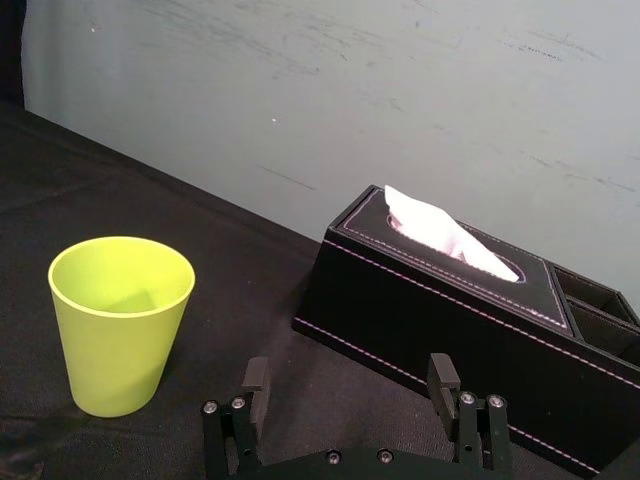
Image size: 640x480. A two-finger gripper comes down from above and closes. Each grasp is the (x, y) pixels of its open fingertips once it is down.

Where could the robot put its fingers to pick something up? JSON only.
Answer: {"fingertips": [[23, 316], [207, 315]]}

